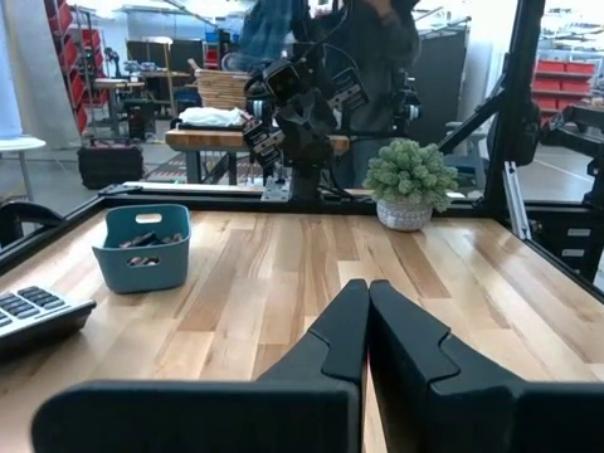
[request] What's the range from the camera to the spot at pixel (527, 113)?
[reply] 70.9 cm
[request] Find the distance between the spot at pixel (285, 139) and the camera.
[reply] 60.8 cm
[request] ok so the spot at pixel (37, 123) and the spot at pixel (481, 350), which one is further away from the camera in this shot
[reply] The spot at pixel (37, 123)
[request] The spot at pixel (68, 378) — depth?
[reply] 35.5 cm
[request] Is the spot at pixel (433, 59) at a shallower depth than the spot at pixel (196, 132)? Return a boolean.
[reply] False
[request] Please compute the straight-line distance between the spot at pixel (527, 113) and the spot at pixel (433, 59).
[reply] 415.5 cm
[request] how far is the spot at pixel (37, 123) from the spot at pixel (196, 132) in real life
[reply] 355.2 cm
